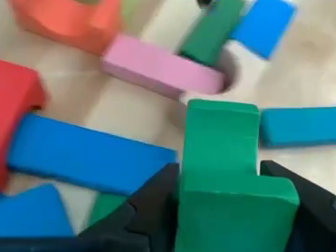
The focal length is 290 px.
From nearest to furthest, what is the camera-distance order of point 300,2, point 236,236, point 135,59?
point 236,236, point 135,59, point 300,2

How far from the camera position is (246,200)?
70 mm

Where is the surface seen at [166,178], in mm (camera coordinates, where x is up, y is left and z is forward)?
(-16, 0, 91)

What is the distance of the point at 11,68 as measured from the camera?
6.01 inches

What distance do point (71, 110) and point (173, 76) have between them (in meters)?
0.064

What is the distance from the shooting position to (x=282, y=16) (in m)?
0.205

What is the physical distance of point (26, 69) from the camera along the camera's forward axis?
0.154m

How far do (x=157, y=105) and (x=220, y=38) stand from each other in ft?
0.213

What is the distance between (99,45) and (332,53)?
0.189 metres

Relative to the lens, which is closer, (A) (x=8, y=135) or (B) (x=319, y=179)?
(A) (x=8, y=135)

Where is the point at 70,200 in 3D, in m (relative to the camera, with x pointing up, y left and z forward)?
(-0.039, 0.051, 0.159)

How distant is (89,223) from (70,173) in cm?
2.7

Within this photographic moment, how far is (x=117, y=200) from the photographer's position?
0.520 ft

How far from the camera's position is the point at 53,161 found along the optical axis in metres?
0.153

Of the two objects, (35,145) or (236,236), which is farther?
(35,145)

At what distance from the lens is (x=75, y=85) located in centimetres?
18.7

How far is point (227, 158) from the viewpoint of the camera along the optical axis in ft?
0.315
